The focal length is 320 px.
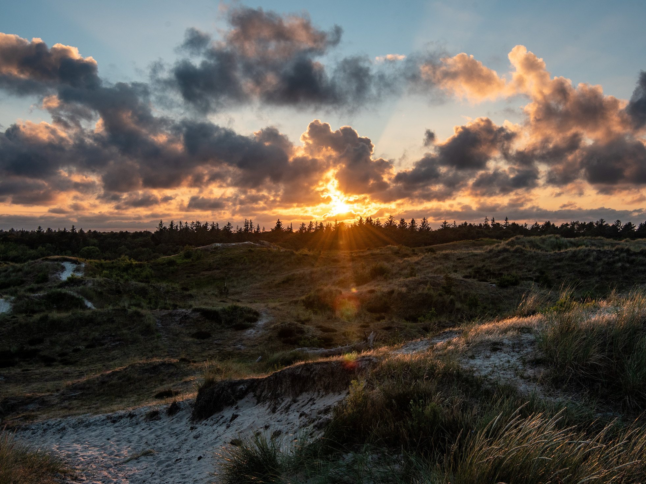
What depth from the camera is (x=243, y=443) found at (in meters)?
5.78

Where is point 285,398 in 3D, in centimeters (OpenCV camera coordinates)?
(-97, 403, 831)

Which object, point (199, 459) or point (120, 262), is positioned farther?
point (120, 262)

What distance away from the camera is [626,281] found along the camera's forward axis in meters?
25.4

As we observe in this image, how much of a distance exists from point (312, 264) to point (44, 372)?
38537 millimetres

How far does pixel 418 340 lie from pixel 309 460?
8173mm

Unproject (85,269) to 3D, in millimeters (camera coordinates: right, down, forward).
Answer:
(-31932, 3771, 43763)

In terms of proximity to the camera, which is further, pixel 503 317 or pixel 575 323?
pixel 503 317

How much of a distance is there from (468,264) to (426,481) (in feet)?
121

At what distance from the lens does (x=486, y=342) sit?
7.55 meters

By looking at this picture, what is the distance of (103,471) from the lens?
743 cm

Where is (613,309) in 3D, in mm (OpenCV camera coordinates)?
(6513, 1538, 7188)

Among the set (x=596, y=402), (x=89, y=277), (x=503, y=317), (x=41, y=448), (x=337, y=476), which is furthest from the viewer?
(x=89, y=277)

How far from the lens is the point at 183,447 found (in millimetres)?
8254

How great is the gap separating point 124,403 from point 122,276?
3676 cm

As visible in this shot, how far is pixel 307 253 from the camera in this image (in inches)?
2254

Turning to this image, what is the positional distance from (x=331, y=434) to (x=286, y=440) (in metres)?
1.72

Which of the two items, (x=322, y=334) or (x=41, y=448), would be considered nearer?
(x=41, y=448)

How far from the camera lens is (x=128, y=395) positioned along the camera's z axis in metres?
13.7

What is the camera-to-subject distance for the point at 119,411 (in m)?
11.3

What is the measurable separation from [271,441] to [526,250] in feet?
125

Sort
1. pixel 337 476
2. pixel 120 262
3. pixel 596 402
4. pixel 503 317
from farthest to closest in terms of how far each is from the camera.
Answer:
pixel 120 262 > pixel 503 317 > pixel 596 402 > pixel 337 476

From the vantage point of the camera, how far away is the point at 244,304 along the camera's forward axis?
3080 centimetres
